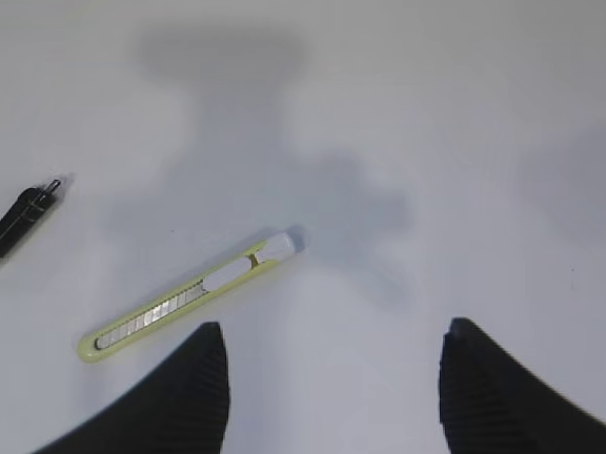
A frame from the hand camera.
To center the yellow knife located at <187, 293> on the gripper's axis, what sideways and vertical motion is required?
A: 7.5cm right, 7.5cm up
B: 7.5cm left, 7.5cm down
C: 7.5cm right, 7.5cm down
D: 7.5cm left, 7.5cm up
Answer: B: 7.5cm left, 7.5cm down
